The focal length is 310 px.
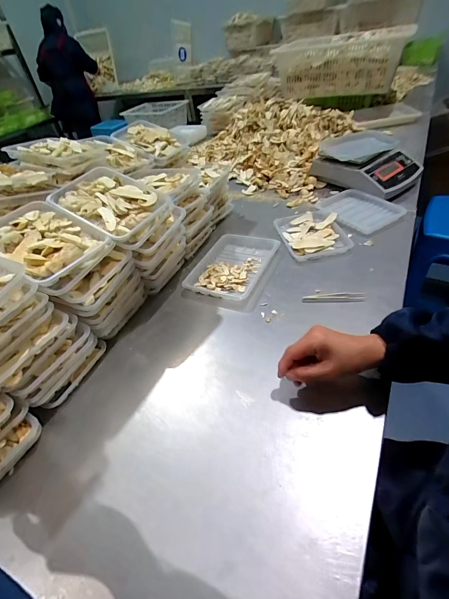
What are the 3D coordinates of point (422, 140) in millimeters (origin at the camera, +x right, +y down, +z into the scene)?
(727, -582, 1136)

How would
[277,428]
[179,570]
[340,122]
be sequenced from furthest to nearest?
[340,122]
[277,428]
[179,570]

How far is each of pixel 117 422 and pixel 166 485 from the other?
12.9cm

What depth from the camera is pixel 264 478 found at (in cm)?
37.6

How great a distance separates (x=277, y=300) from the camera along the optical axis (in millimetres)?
595

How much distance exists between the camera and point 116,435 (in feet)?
1.46

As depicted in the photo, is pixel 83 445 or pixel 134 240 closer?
pixel 83 445

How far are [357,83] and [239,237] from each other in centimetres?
104.4

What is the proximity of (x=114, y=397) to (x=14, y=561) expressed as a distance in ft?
0.69

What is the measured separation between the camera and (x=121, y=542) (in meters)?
0.35

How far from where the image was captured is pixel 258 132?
42.25 inches

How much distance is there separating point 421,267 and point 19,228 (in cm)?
124.2

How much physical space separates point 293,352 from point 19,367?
36.6 cm

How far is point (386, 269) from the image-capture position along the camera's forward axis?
24.12 inches

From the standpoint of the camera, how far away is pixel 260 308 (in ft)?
1.94

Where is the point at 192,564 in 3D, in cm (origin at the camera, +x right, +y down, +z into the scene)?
(-3.4, 27.9, 32.6)

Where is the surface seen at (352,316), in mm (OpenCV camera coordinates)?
(231, 30, 559)

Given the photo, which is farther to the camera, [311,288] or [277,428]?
[311,288]

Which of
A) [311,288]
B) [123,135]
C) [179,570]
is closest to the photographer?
[179,570]

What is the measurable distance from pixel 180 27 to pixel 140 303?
1.99 meters

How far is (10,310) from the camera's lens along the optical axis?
1.287ft

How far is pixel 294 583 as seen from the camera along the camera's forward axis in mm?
306
